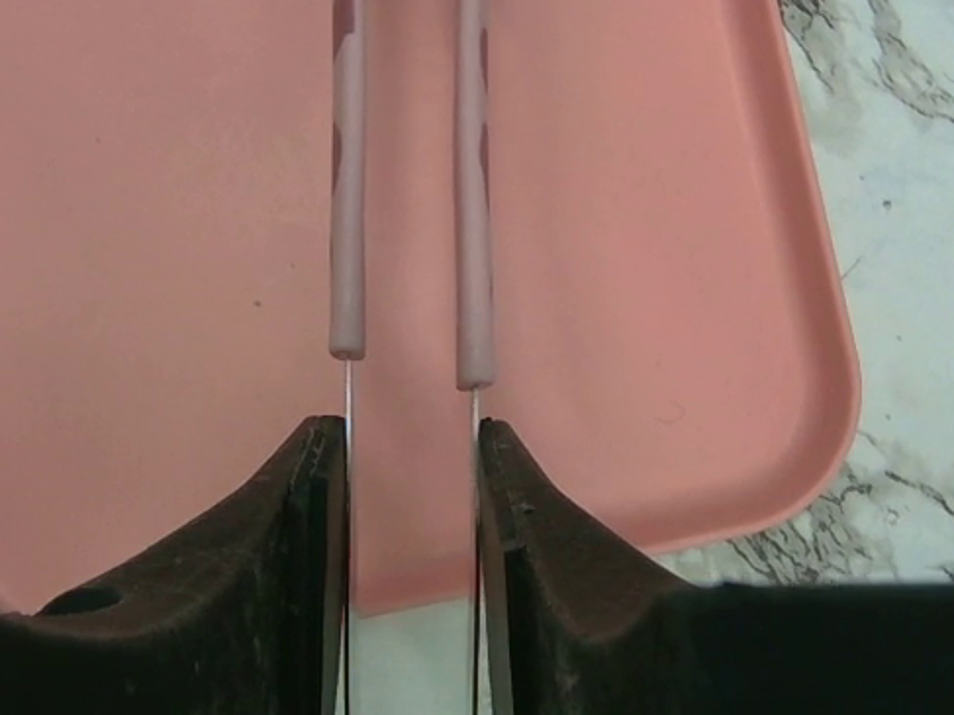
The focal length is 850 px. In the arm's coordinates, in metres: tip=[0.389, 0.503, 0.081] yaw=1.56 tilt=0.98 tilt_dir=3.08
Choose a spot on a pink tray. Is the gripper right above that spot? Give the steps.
Pink tray: pixel (73, 0)
Going straight down, the gripper lands at: (409, 433)
Gap right in the image: about -0.082 m
Gap up in the image: about 0.106 m
Image right, in the arm's axes = (cos(yaw), sin(yaw)) = (cos(1.56), sin(1.56)) = (0.011, 1.000)
Image up, in the arm's axes = (-sin(yaw), cos(yaw)) = (-1.000, 0.011)
Move = gap right * image right + gap up * image up = -0.082 * (0.011, 1.000) + 0.106 * (-1.000, 0.011) = (-0.107, -0.081) m
Target = tip + move = (0.389, 0.503) + (-0.107, -0.081) = (0.282, 0.422) m
Length of the move = sqrt((-0.107)^2 + (-0.081)^2) = 0.134 m
Lined up (within 0.02 m)? 0.134 >= 0.02, so no
